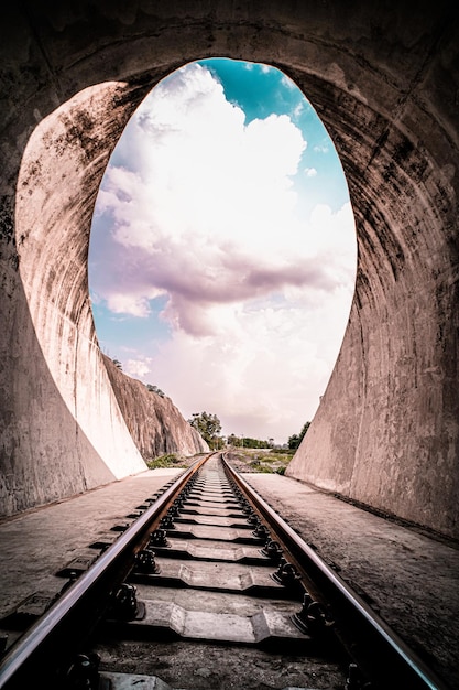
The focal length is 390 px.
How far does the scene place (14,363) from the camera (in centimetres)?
493

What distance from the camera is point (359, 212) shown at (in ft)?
20.8

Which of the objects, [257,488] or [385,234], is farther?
[257,488]

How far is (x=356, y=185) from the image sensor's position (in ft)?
19.6

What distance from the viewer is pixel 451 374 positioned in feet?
14.8

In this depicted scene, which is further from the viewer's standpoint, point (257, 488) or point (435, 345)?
point (257, 488)

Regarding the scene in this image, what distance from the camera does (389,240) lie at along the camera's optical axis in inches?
229

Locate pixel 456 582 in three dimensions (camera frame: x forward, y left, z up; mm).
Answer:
(2865, -1657, -1734)

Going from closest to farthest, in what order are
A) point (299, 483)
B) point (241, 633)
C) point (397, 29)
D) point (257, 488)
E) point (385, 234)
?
point (241, 633)
point (397, 29)
point (385, 234)
point (257, 488)
point (299, 483)

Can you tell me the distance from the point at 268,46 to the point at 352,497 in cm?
670

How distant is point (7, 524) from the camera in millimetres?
4016

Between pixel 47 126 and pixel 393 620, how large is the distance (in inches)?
214

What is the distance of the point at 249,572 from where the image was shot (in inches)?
104

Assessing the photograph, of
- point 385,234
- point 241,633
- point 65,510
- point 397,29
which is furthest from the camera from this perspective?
point 385,234

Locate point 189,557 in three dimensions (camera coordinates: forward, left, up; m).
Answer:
(2.95, 0.30, -1.59)

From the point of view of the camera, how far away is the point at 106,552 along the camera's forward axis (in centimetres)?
256

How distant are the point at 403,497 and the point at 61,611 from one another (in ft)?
15.7

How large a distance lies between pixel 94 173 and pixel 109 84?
1.49m

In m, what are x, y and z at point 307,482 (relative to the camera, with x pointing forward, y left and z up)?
(10.01, -2.00, -3.50)

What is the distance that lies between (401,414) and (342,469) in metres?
2.45

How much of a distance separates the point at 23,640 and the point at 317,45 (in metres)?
5.35

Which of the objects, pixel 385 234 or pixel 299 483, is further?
pixel 299 483

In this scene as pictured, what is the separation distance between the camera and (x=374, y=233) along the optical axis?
244 inches
